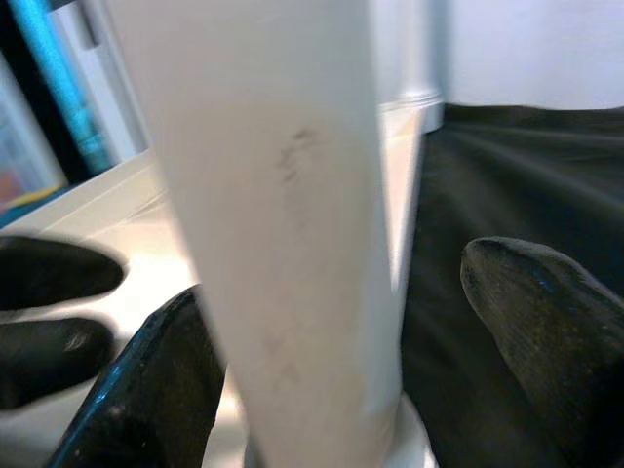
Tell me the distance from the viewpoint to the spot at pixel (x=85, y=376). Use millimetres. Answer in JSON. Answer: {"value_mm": 112}
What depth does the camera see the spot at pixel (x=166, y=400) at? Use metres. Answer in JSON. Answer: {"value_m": 0.065}
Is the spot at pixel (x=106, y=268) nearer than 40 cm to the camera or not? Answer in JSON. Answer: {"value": true}
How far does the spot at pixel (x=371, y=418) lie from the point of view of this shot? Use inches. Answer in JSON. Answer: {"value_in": 3.2}
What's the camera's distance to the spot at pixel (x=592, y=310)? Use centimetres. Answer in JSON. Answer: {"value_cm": 6.2}
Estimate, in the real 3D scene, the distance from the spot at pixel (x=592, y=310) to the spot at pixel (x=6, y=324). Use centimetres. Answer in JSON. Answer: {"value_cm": 13.4}
